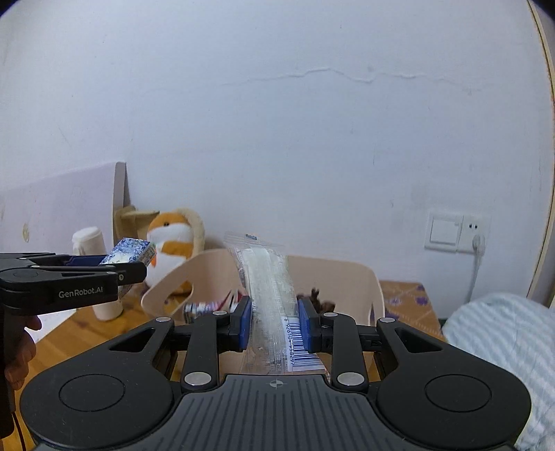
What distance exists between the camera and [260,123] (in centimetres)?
51.8

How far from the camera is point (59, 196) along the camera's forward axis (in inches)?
26.78

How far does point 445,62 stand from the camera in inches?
14.15

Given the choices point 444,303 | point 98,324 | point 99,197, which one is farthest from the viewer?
point 99,197

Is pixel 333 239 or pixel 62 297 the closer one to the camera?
pixel 62 297

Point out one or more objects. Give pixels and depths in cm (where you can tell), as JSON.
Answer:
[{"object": "pack", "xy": [134, 251], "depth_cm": 21.9}, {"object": "counter", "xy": [69, 333], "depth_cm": 37.0}, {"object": "container", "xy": [347, 278], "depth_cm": 39.9}, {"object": "long clear-wrapped packet", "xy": [269, 288]}]

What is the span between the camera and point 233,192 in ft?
1.933

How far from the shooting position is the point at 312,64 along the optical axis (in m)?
0.444

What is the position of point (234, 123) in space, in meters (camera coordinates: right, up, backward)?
(-0.093, 0.267, -0.531)

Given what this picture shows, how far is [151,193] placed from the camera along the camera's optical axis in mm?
649

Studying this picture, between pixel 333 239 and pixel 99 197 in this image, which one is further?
pixel 99 197

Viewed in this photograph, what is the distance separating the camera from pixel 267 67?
0.467m

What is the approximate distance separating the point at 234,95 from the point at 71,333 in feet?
2.009

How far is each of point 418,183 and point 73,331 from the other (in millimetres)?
777

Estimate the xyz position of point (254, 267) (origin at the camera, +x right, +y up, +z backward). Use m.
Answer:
(-0.014, -0.015, -0.159)

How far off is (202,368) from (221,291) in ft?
1.383

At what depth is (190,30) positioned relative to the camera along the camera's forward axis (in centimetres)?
46.1

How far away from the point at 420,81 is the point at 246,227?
1.714ft
